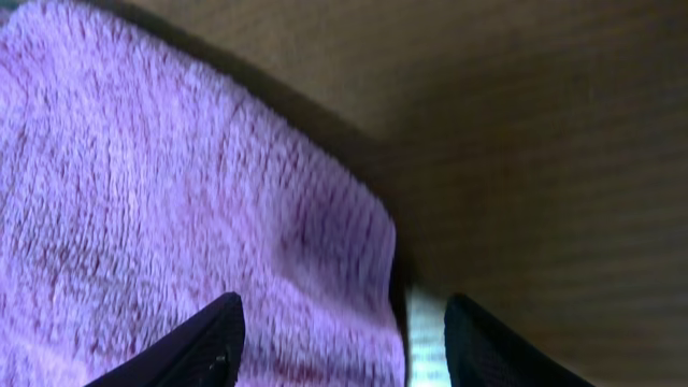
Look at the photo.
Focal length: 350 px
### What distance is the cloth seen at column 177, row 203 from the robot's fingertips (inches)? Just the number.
3.0

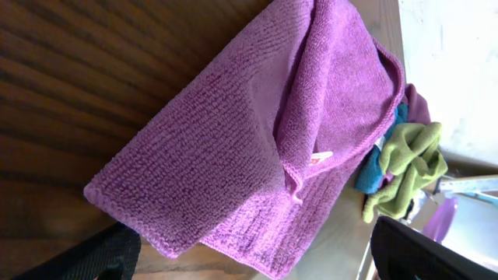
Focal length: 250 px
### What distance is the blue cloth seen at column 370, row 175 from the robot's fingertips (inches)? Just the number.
13.9

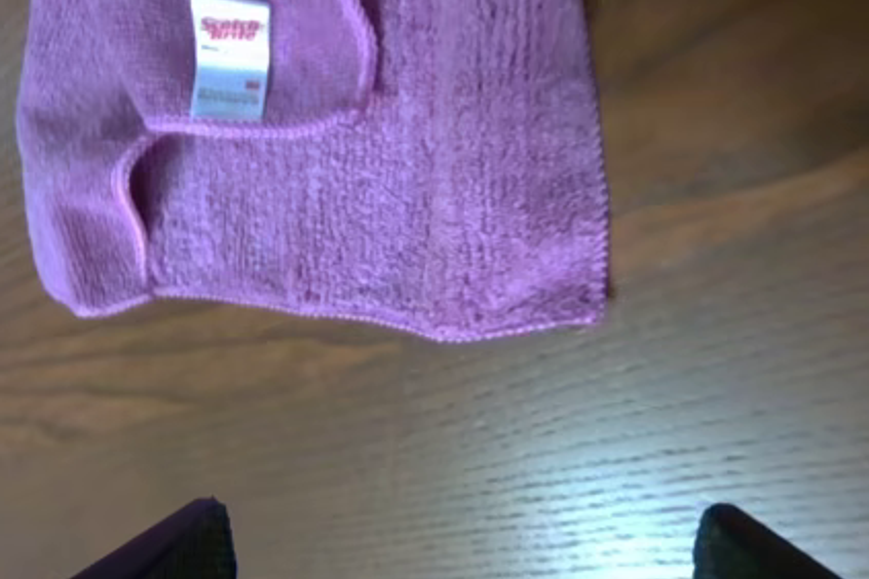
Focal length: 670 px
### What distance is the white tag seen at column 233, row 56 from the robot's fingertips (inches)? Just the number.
6.2

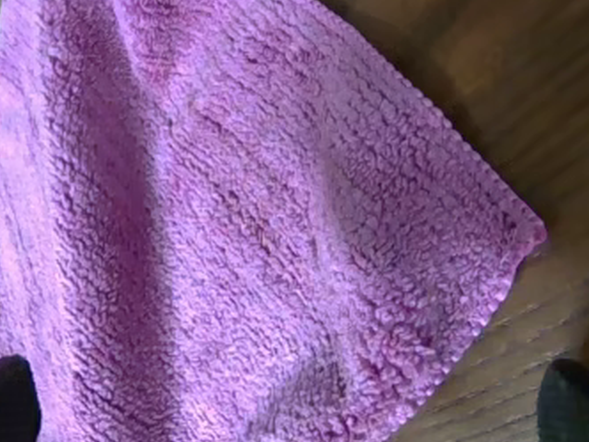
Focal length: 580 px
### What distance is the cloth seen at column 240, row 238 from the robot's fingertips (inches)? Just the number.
2.7

